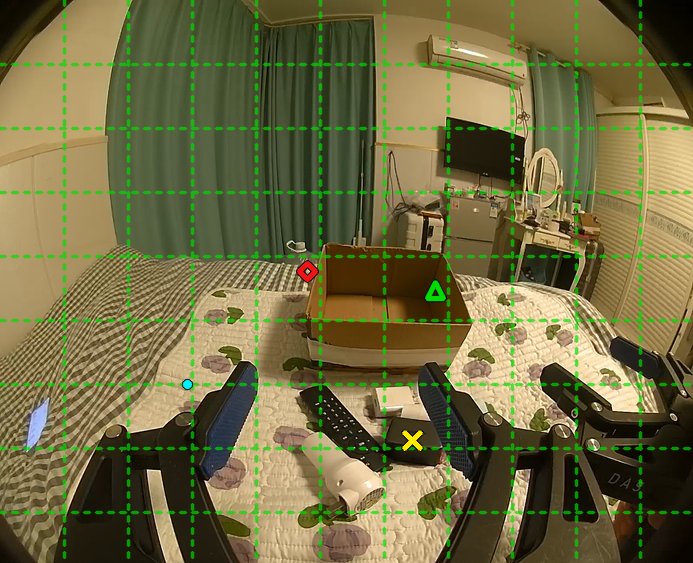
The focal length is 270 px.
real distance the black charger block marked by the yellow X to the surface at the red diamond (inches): 17.7
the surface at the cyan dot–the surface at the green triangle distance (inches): 17.5
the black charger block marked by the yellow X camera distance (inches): 9.9
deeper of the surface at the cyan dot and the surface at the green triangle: surface at the green triangle
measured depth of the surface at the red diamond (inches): 24.3
